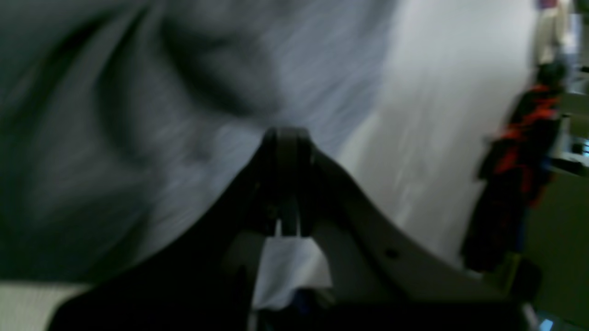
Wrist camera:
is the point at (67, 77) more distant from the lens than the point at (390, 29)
Nope
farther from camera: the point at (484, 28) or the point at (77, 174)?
Looks like the point at (484, 28).
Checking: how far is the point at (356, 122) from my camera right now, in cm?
The camera is 23.0 centimetres from the point at (356, 122).
